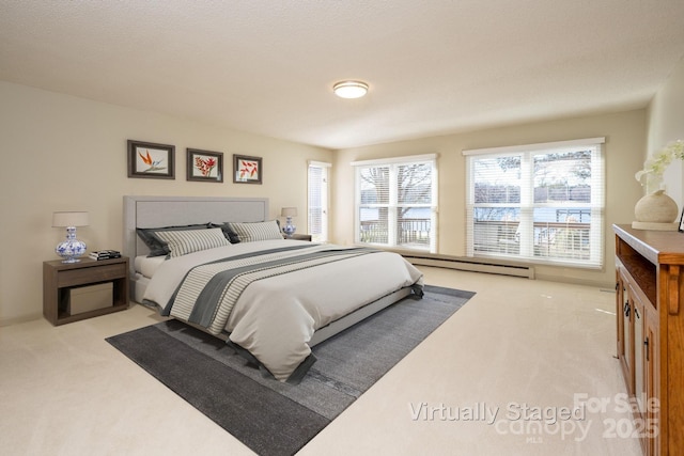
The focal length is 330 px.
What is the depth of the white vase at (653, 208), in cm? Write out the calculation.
Endpoints: (634, 207), (678, 207)
Actual size: about 27.7 cm
Size in pixels = 678 - 634 = 44 px
Depth = focal length * actual size / size in pixels = 330 * 27.7 / 44 = 207.8 cm
